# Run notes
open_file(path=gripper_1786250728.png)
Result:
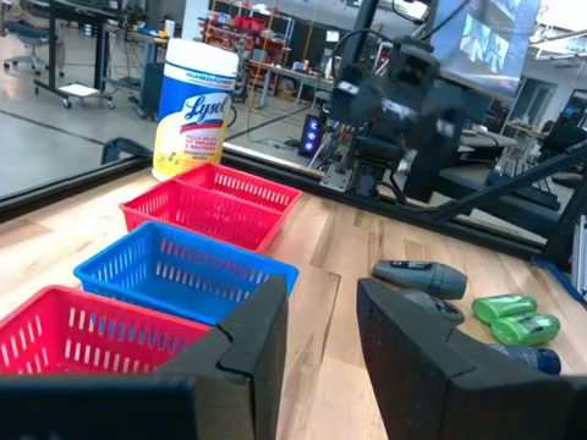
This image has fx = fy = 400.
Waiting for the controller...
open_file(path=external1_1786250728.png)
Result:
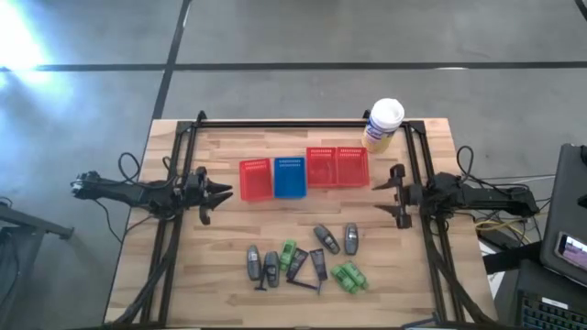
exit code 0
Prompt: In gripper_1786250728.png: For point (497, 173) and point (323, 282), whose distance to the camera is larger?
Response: Point (497, 173)

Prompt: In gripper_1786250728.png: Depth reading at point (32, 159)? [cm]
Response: 241.5 cm

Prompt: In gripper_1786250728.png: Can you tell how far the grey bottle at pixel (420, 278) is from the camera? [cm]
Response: 50.8 cm

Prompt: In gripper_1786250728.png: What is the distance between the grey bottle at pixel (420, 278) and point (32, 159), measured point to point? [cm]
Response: 265.1 cm

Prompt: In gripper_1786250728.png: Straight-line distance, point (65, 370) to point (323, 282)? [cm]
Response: 27.3 cm

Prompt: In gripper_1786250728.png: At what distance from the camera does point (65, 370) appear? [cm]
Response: 26.5 cm

